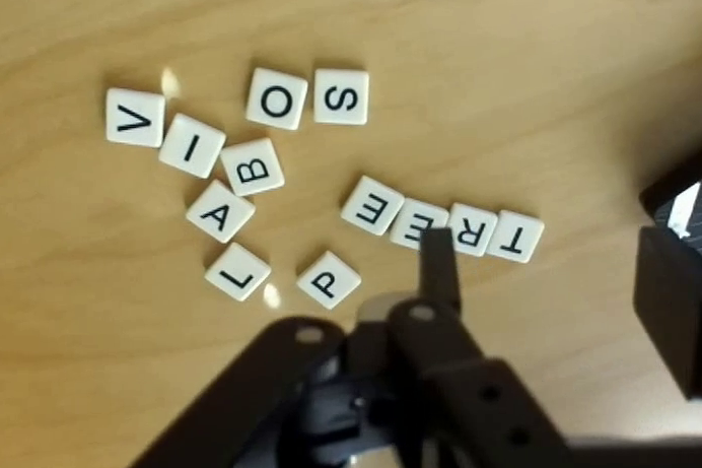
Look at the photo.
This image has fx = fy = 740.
**I'm curious how wide the white tile at (134, 109) is. Give it in inches.**
Approximately 0.7 in

**From the camera, how far is the white tile at (134, 109) in inches?**
Approximately 10.0 in

